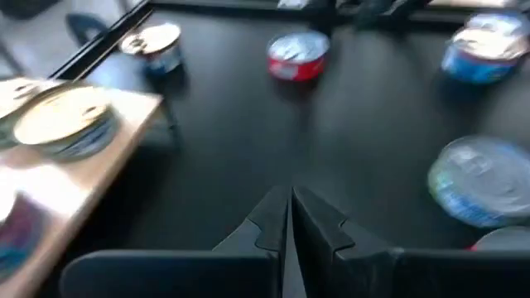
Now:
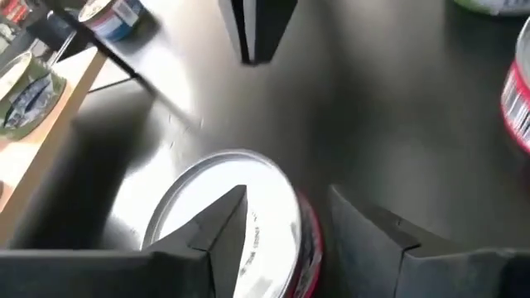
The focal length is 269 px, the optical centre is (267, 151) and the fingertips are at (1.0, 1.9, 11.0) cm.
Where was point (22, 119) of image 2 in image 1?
[83, 148]
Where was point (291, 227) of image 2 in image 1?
out of view
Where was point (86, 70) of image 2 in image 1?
[150, 113]
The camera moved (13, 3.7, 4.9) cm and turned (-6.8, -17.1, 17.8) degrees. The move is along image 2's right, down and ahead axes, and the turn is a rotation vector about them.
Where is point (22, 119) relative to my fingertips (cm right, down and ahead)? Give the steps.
Same point in image 1: (83, 148)
Lens distortion: small
With the camera's turn undone = (83, 148) rotated by (6.8, 17.1, -17.8) degrees = (185, 156)
Shift in x = 185 − 22 = 163 px
Pixels from centre = 185 − 267 = -82 px
Depth = (focal length × move right − pixels from centre × move ahead) / shift = (269 × 13 − (-82) × 4.9) / 163 = (3497 − (-401.8)) / 163 = 3898.8 / 163 = 23.9 cm
Right of the camera ≈ -22.0 cm
Down from the camera ≈ -2.9 cm
Offset = (right, down, depth) − fingertips = (-22.0, -2.9, 23.9) − (1.0, 1.9, 11.0) = (-23.0, -4.8, 12.9) cm
Between the fingers? no
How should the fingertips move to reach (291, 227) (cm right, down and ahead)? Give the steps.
Same point in image 1: out of view, so can't triangulate
Depth ≈ 11.8 cm
Right of the camera = (x − centre x) × depth / focal length = (291 − 267) × 11.8 / 269 = 1.1 cm
Down from the camera = (y − centre y) × depth / focal length = (227 − 151) × 11.8 / 269 = 3.3 cm
Offset = (right, down, depth) − fingertips = (1.1, 3.3, 11.8) − (1.0, 1.9, 11.0) = (0.1, 1.4, 0.8) cm
Between the fingers? maybe
